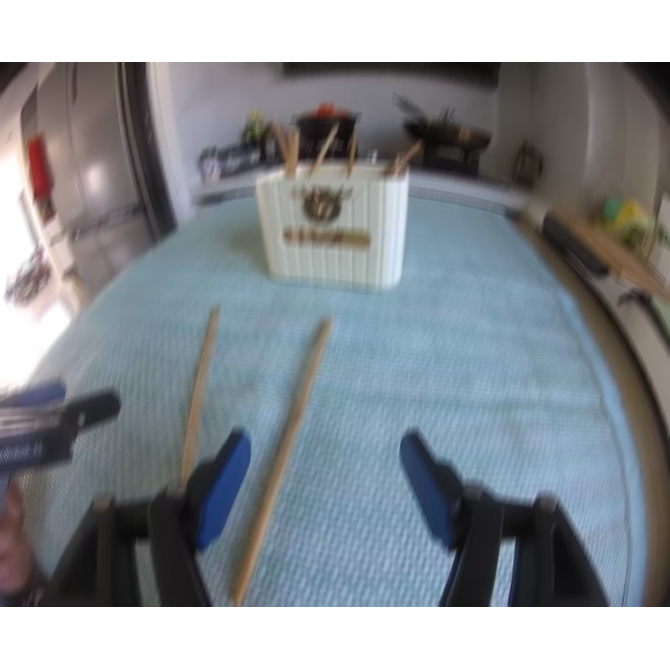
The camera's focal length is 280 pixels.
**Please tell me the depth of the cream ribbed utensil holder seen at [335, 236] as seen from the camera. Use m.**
0.271

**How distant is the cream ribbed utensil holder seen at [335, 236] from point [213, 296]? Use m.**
0.160

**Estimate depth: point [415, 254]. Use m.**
0.372

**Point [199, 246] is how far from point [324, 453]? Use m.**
0.430

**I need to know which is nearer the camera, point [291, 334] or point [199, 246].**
point [291, 334]

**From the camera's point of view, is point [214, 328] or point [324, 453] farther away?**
point [214, 328]

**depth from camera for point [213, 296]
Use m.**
0.309

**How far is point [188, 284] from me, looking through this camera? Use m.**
0.338

